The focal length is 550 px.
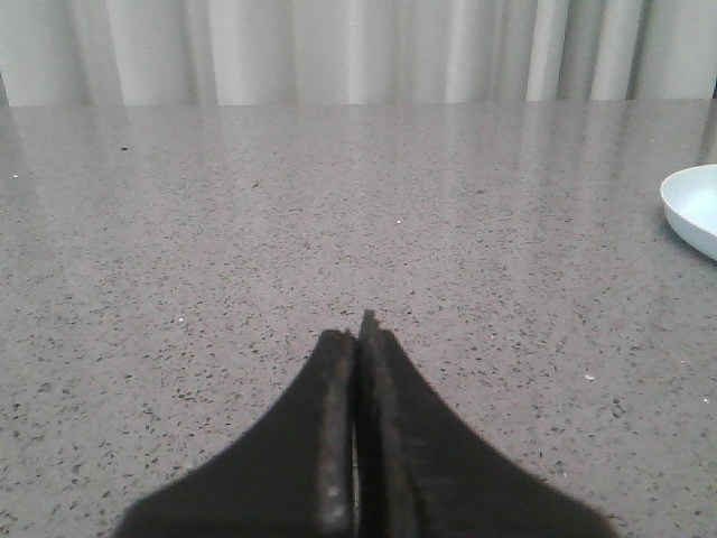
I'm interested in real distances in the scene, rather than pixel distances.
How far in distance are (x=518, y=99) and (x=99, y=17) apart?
21.77 inches

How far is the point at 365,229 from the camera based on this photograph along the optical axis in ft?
1.206

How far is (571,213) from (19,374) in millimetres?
337

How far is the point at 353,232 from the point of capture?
364mm

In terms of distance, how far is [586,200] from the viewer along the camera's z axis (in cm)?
40.6

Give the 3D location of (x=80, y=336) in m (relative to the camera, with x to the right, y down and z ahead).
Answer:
(-0.133, 0.044, 0.263)

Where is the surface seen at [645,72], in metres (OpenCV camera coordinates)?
(0.382, -0.229, 0.739)

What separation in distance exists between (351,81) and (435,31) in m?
0.124

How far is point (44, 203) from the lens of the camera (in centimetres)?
42.1

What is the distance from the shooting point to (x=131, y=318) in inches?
10.86

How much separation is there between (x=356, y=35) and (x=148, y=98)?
29.0 cm

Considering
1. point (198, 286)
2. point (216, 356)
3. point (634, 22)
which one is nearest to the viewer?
point (216, 356)

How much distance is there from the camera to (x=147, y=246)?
0.351m

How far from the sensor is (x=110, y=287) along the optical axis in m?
0.305

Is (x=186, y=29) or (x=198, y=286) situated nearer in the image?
(x=198, y=286)

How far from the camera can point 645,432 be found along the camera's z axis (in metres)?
0.203

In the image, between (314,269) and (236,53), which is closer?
(314,269)

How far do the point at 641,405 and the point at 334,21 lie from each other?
613mm

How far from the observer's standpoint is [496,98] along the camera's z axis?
2.452ft

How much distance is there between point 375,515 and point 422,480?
0.068ft

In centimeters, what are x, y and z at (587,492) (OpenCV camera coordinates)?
(7.4, 8.1, 18.1)

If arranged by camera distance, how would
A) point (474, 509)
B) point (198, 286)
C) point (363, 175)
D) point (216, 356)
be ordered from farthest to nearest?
point (363, 175)
point (198, 286)
point (216, 356)
point (474, 509)

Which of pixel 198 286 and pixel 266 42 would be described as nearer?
pixel 198 286
